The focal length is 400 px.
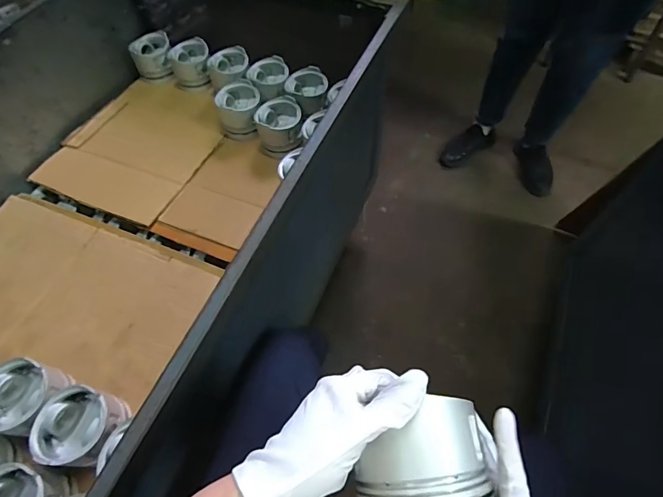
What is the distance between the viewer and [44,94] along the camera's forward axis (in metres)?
0.913

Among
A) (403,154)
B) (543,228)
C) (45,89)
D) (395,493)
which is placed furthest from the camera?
(403,154)

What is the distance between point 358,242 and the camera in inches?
50.30

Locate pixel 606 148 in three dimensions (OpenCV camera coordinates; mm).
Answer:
(1014, -367, 1493)

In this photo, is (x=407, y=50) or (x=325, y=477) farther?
(x=407, y=50)

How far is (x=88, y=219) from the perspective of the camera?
0.853 metres

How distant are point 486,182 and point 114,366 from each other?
1.255m

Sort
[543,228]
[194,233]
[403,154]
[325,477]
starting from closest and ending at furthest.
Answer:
[325,477]
[194,233]
[543,228]
[403,154]

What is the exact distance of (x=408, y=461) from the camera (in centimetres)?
29.8

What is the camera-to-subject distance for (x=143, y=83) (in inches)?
42.25

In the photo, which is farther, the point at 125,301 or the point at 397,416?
the point at 125,301

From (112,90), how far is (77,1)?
204 mm

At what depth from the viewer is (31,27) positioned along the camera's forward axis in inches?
33.35

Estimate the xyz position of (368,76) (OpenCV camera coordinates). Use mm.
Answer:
(65, -305, 715)

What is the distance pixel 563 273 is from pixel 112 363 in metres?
0.950

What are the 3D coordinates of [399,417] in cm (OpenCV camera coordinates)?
(4.6, 11.6, 27.6)

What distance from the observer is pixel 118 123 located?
1025 millimetres

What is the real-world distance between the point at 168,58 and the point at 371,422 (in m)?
1.069

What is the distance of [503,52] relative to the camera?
4.169 ft

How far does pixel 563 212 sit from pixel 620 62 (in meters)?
1.021

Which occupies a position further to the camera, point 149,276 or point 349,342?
point 349,342

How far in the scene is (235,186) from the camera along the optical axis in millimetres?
885

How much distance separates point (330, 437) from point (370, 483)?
0.234 ft
